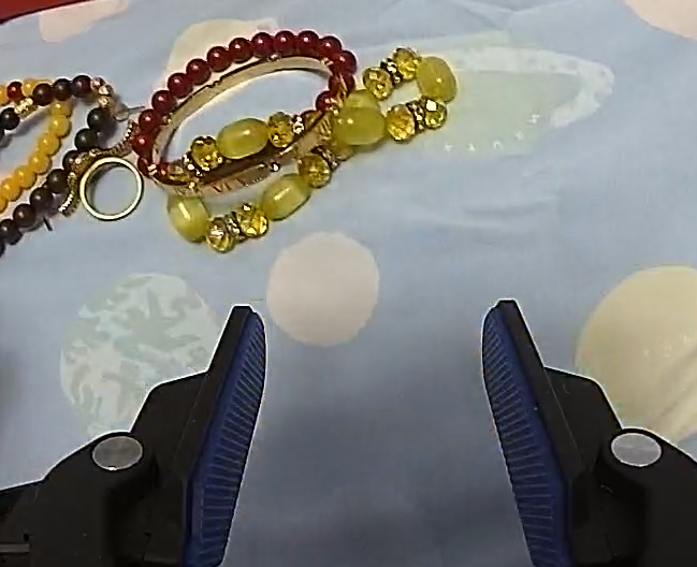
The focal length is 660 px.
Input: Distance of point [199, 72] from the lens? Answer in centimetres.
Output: 20.1 centimetres
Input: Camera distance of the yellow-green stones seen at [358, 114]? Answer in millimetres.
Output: 174 millimetres
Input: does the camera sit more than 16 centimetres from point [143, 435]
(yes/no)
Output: no
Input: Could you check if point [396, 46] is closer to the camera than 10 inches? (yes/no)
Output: yes
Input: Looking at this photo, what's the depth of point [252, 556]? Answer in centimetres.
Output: 15.2 centimetres
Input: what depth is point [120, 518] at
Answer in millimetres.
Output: 76 millimetres
